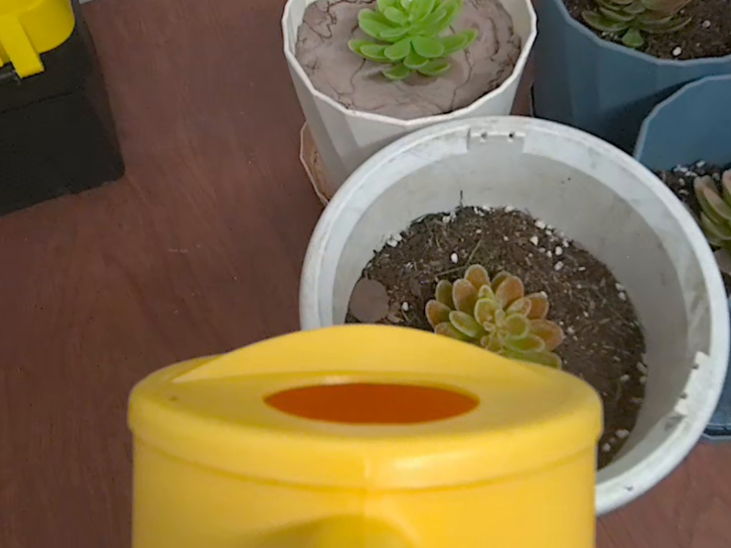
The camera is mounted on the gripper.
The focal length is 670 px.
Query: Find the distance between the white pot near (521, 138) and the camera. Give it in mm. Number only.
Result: 303
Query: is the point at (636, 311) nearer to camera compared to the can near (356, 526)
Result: no
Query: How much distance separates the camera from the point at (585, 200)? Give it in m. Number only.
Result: 0.313
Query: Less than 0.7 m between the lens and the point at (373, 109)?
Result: yes
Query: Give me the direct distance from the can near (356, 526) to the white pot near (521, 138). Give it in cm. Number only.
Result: 25.5
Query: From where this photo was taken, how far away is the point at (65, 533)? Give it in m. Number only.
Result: 0.371
